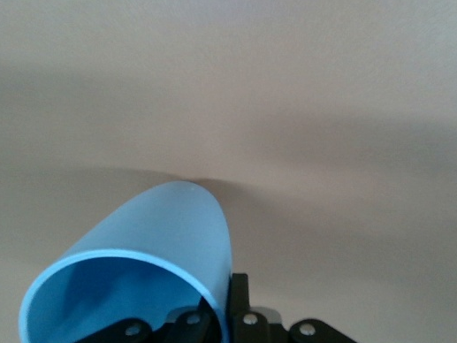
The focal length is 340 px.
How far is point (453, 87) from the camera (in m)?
0.211
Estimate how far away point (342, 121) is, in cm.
22.0
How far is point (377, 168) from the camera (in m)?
0.230
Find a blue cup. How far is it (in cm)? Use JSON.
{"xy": [157, 256], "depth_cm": 11.9}
